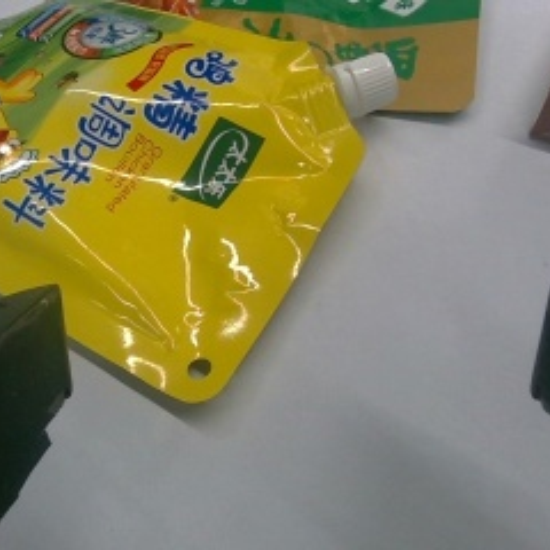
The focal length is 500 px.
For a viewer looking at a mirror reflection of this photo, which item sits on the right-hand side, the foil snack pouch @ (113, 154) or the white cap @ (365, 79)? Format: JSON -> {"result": "the foil snack pouch"}
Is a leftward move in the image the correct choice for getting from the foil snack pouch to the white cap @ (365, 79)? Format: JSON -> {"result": "no"}
